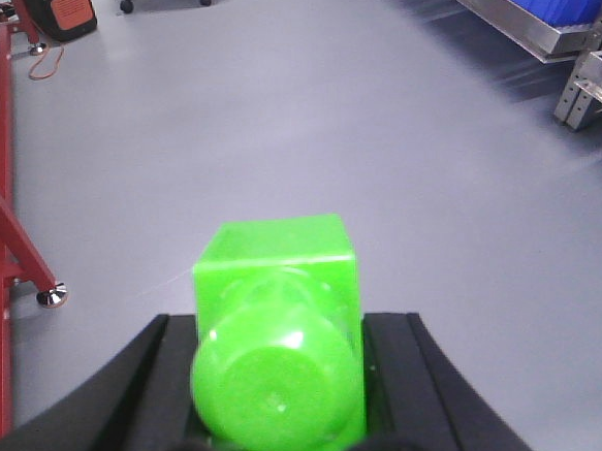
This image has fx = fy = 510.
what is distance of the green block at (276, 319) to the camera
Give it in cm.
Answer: roughly 9.5 cm
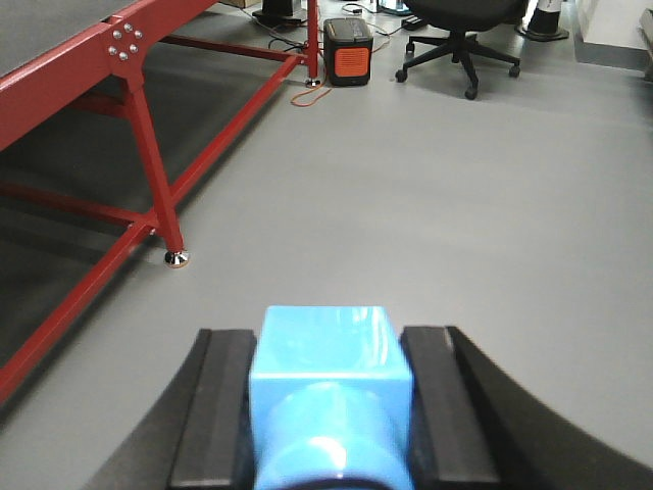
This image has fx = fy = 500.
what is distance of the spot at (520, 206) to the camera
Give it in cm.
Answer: roughly 193.4 cm
